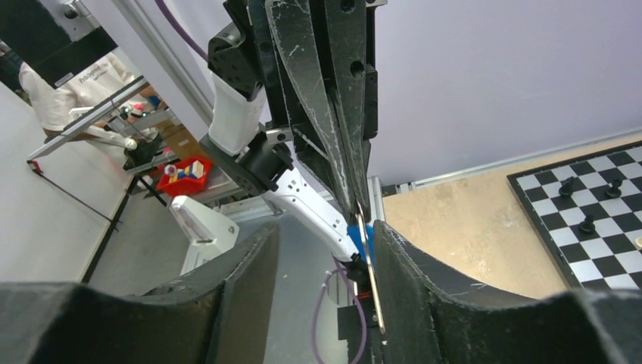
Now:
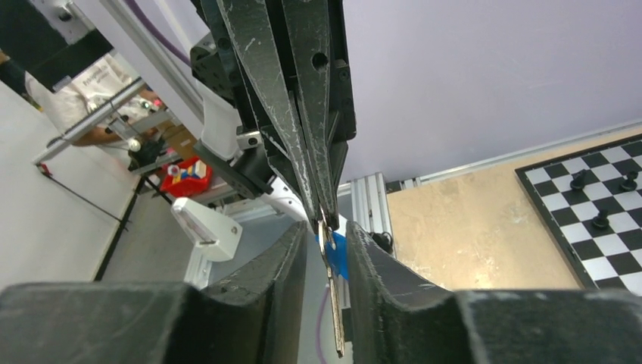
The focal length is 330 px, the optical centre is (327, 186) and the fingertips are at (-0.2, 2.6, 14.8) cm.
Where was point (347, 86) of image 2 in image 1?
[374, 90]
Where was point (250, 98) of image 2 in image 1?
[286, 98]
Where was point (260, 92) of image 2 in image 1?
[302, 95]
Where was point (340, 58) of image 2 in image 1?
[368, 62]
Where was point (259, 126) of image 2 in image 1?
[291, 124]
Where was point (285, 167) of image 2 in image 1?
[315, 164]
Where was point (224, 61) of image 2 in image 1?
[264, 62]
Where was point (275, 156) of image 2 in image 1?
[304, 152]
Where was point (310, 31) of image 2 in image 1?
[349, 40]
